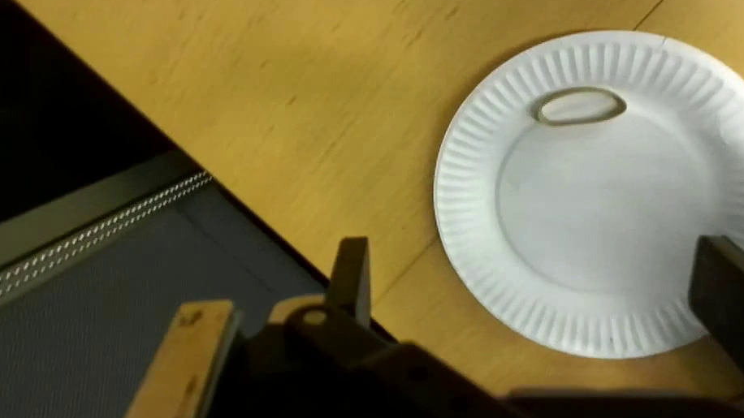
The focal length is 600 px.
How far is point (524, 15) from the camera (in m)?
0.39
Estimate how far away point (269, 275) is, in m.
0.53
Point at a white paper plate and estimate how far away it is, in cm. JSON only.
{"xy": [607, 204], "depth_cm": 41.2}
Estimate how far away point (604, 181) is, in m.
0.41
